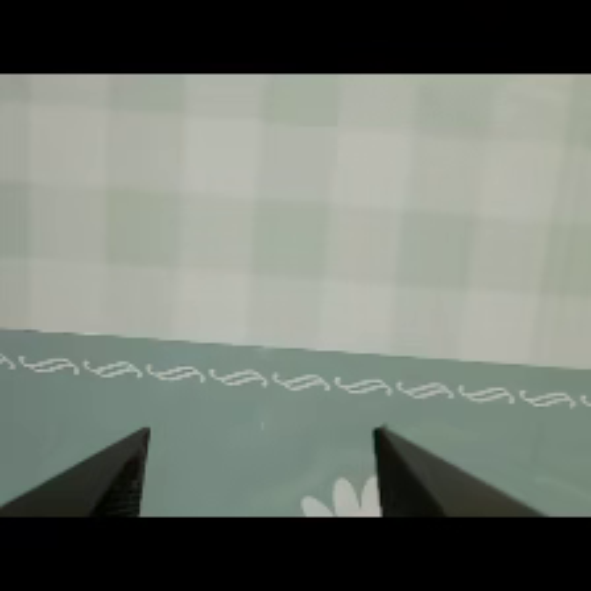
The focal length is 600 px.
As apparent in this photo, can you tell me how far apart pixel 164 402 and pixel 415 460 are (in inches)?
8.01

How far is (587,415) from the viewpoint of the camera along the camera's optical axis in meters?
0.350

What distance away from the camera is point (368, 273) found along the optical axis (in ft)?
1.094

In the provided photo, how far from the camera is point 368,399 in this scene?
1.138 ft

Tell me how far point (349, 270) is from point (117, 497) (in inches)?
8.16

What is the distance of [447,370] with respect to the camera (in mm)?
343

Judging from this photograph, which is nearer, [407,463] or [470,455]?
[407,463]

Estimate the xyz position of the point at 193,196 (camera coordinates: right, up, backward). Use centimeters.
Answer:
(-3.4, 7.1, -32.5)

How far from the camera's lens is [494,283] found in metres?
0.335

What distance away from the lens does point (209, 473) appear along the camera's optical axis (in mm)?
353

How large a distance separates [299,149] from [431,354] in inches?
5.34

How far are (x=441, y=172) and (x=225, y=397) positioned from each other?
171 millimetres

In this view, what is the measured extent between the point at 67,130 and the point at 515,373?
0.917 feet

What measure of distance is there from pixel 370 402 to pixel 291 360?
5.2cm

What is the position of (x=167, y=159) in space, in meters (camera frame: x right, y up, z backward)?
(-0.047, 0.090, -0.321)

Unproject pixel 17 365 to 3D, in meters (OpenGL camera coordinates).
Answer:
(-0.135, -0.021, -0.341)

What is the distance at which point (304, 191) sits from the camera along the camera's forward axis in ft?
1.066

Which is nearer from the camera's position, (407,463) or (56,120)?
(407,463)

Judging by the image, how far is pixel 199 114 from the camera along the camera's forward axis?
318 mm

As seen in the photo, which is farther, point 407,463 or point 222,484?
point 222,484

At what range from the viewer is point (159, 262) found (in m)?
0.331
